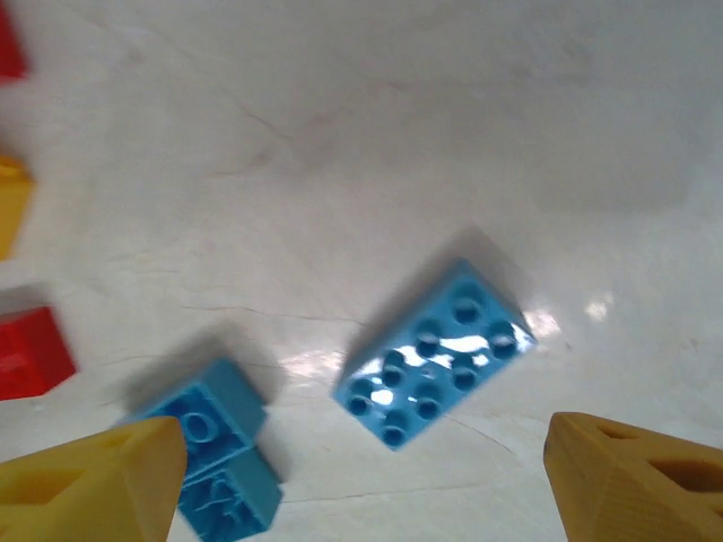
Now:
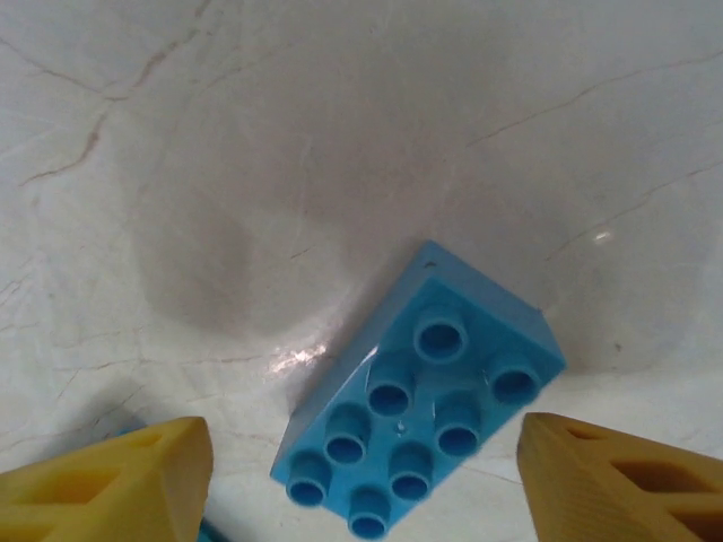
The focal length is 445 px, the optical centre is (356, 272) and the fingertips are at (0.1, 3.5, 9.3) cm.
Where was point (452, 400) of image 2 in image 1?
[463, 356]
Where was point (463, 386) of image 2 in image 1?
[473, 348]
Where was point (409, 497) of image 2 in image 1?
[426, 416]
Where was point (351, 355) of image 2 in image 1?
[397, 323]
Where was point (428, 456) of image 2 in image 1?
[440, 392]
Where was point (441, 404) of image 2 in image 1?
[455, 358]
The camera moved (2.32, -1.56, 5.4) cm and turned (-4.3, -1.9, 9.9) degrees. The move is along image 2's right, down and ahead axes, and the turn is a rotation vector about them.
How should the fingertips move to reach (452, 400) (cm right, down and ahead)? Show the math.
Match in image 1: (463, 356)
Lens distortion: small
Without the rotation = (463, 356) rotated by (4.3, 1.9, -9.9) degrees = (488, 302)
Shift in y = 302 − 400 = -98 px
Pixels from centre = 302 − 272 = 30 px
Depth = (focal length × move down − pixels from centre × move ahead) ÷ shift = (445 × (-1.56) − 30 × 5.4) ÷ (-98) = (-694.2 − 162) ÷ (-98) = -856.2 ÷ (-98) = 8.7 cm
Right of the camera = (x − centre x) × depth ÷ focal length = (452 − 356) × 8.7 ÷ 445 = 1.9 cm
Down from the camera = (y − centre y) × depth ÷ focal length = (400 − 272) × 8.7 ÷ 445 = 2.5 cm
Offset = (right, down, depth) − fingertips = (1.9, 2.5, 8.7) − (0.1, 3.5, 9.3) = (1.8, -1.0, -0.6) cm
Would closing now pinch that exact spot? maybe
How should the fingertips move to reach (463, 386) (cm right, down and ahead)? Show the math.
Match in image 1: (473, 348)
Lens distortion: small
Without the rotation = (473, 348) rotated by (4.3, 1.9, -9.9) degrees = (496, 292)
Shift in y = 292 − 386 = -94 px
Pixels from centre = 292 − 272 = 20 px
Depth = (focal length × move down − pixels from centre × move ahead) ÷ shift = (445 × (-1.56) − 20 × 5.4) ÷ (-94) = (-694.2 − 108) ÷ (-94) = -802.2 ÷ (-94) = 8.5 cm
Right of the camera = (x − centre x) × depth ÷ focal length = (463 − 356) × 8.5 ÷ 445 = 2.0 cm
Down from the camera = (y − centre y) × depth ÷ focal length = (386 − 272) × 8.5 ÷ 445 = 2.2 cm
Offset = (right, down, depth) − fingertips = (2.0, 2.2, 8.5) − (0.1, 3.5, 9.3) = (1.9, -1.3, -0.8) cm
Would closing now pinch that exact spot? maybe
